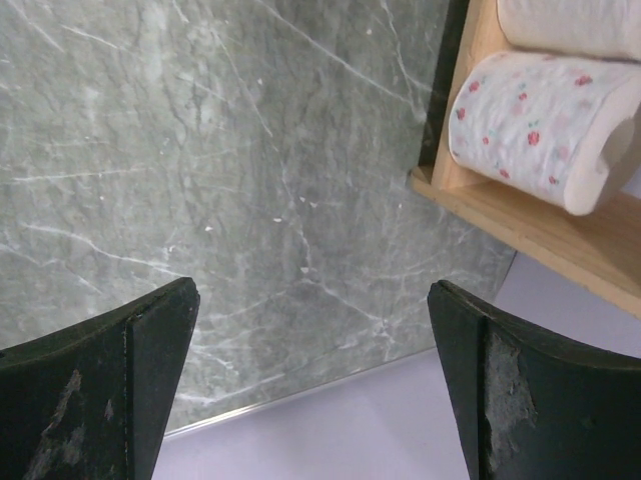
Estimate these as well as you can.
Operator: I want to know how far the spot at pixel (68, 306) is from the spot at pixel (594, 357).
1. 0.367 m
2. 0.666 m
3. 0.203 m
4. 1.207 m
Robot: 1. 0.367 m
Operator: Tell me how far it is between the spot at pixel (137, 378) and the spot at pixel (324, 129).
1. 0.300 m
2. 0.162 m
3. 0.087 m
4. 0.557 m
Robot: 1. 0.300 m
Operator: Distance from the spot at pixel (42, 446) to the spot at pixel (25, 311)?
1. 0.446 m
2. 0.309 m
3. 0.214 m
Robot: 2. 0.309 m
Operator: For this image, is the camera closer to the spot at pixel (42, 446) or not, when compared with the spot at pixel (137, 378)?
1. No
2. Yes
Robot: 2. Yes
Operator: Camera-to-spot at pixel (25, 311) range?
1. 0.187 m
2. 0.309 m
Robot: 2. 0.309 m
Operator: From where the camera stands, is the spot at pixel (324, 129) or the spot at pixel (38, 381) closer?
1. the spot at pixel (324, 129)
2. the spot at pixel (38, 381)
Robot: 2. the spot at pixel (38, 381)
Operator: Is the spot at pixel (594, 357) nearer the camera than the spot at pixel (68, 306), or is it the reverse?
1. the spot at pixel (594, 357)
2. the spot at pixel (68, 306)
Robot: 1. the spot at pixel (594, 357)
